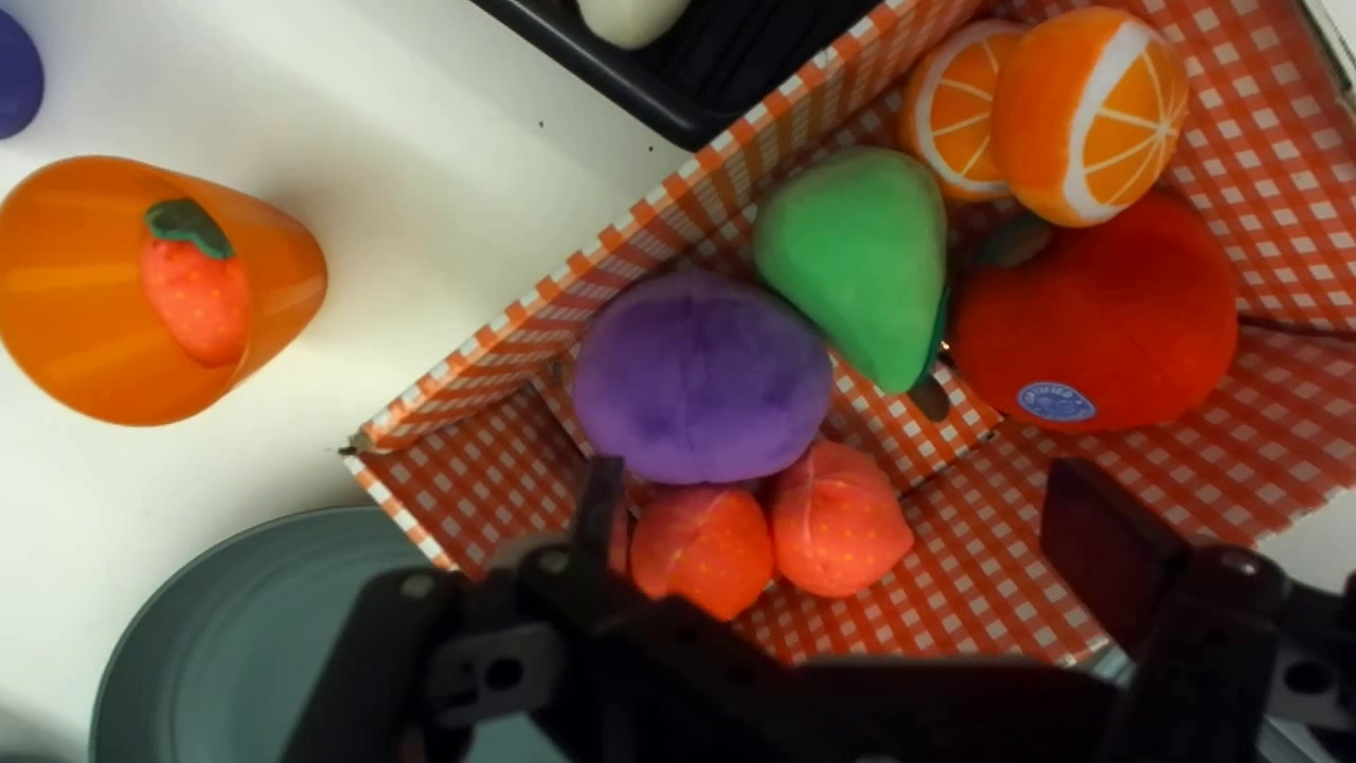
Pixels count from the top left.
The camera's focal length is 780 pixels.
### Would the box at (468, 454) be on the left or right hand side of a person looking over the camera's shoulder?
left

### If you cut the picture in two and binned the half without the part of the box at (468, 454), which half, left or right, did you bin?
right

